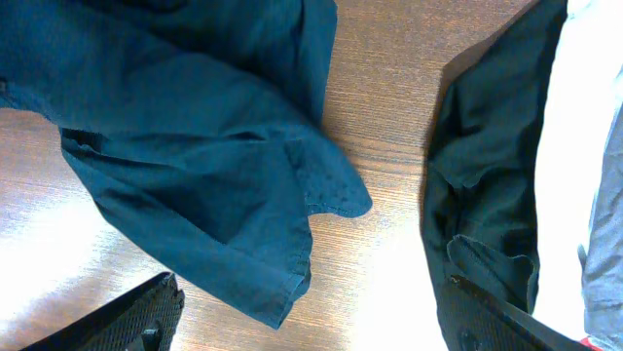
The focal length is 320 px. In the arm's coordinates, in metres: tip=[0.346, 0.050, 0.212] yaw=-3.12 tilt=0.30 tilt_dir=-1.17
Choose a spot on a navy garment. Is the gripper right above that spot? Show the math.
Navy garment: at (176, 84)
Going straight down, the gripper lands at: (334, 182)
Error right in the picture ≈ -0.127 m
Error up in the picture ≈ 0.083 m
Picture right, in the arm's axes = (cos(yaw), sin(yaw)) = (cos(-3.12), sin(-3.12)) = (-1.000, -0.022)
Picture up, in the arm's axes = (-sin(yaw), cos(yaw)) = (0.022, -1.000)
Move = error right × picture right + error up × picture up = -0.127 × (-1.000, -0.022) + 0.083 × (0.022, -1.000) = (0.129, -0.080) m
Goal = tip + move = (0.346, 0.050) + (0.129, -0.080) = (0.475, -0.030) m
Length of the move = √(0.129² + (-0.080)²) = 0.152 m
Lined up (within 0.02 m)? 0.152 ≥ 0.02, so no
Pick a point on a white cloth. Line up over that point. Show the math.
White cloth: at (580, 105)
Going straight down, the gripper lands at: (334, 182)
Error right in the picture ≈ 0.196 m
Error up in the picture ≈ 0.068 m
Picture right, in the arm's axes = (cos(yaw), sin(yaw)) = (cos(-3.12), sin(-3.12)) = (-1.000, -0.022)
Picture up, in the arm's axes = (-sin(yaw), cos(yaw)) = (0.022, -1.000)
Move = error right × picture right + error up × picture up = 0.196 × (-1.000, -0.022) + 0.068 × (0.022, -1.000) = (-0.195, -0.072) m
Goal = tip + move = (0.346, 0.050) + (-0.195, -0.072) = (0.151, -0.022) m
Length of the move = √((-0.195)² + (-0.072)²) = 0.208 m
Lined up already (within 0.02 m)? 0.208 ≥ 0.02, so no
